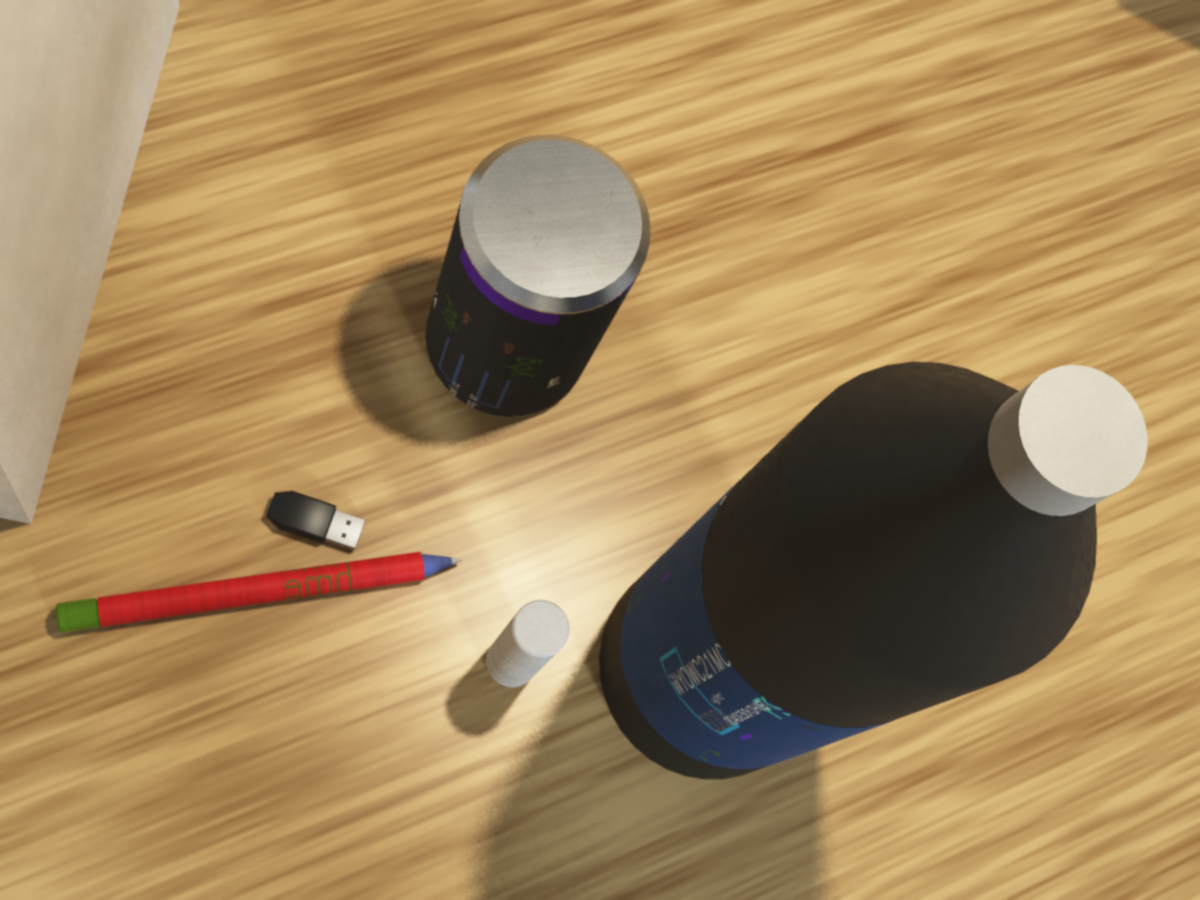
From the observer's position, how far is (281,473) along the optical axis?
25.03 inches

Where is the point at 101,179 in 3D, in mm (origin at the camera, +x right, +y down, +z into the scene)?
(-181, -98, 599)

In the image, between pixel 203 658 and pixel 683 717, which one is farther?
pixel 203 658

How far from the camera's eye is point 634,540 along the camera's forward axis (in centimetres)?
65.6

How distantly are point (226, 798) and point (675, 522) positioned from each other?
7.99 inches

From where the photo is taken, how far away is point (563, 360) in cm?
60.0

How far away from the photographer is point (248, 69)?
68.2cm

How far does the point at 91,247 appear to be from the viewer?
1.998ft

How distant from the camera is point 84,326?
63.0cm

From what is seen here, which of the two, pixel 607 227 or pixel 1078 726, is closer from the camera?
pixel 607 227

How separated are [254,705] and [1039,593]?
1.055 ft

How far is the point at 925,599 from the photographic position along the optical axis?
39.6 cm

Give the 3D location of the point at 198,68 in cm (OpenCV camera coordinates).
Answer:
(-16.5, -15.7, 67.8)

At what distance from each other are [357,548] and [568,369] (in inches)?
4.23

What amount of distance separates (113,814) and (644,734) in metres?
0.19

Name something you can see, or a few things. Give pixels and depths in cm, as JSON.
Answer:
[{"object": "USB stick", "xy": [314, 519], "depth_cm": 62.5}, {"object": "pen", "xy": [247, 590], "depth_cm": 60.9}]

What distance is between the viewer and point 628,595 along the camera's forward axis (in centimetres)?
61.8
